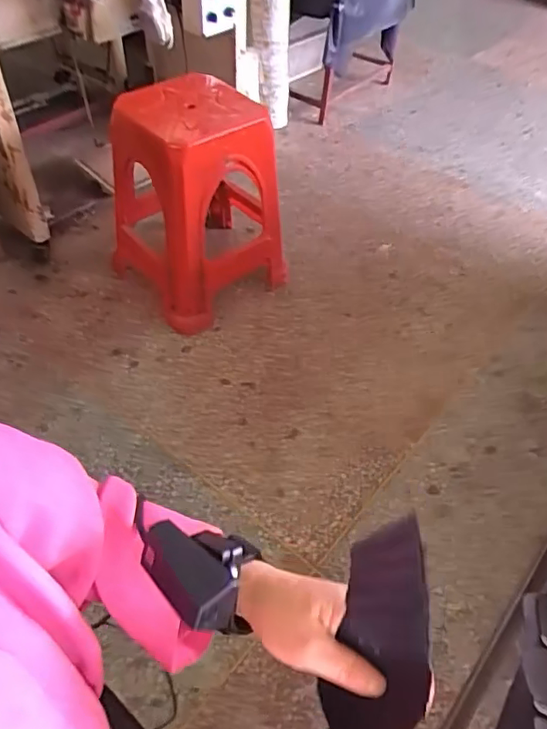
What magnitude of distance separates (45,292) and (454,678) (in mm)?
1483

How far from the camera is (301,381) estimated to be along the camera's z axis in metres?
1.470

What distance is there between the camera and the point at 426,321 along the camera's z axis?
5.438 feet

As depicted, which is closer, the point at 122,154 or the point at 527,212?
the point at 122,154

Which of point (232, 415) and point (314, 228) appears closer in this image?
point (232, 415)

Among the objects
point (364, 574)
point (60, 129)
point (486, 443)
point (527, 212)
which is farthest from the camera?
point (60, 129)

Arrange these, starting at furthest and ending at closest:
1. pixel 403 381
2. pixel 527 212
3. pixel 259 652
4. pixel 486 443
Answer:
pixel 527 212 → pixel 403 381 → pixel 486 443 → pixel 259 652

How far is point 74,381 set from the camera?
1.473 metres

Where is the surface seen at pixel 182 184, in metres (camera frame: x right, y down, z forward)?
(-0.233, -0.462, 1.407)

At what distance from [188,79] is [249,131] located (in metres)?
0.357

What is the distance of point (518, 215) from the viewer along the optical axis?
2006 mm

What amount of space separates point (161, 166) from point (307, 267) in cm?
64.2

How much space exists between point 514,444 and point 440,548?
1.192 ft

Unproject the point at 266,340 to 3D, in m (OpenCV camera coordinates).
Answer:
(-0.019, -0.070, 1.580)

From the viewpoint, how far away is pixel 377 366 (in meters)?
1.520

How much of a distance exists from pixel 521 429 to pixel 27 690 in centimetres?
135.3

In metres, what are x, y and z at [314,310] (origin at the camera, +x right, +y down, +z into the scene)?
(0.124, -0.167, 1.679)

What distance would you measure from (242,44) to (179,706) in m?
2.237

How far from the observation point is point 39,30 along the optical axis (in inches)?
82.76

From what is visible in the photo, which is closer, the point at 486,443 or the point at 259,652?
the point at 259,652

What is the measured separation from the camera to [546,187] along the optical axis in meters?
2.127

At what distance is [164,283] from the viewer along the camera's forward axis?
166.0 cm

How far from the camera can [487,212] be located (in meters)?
2.048
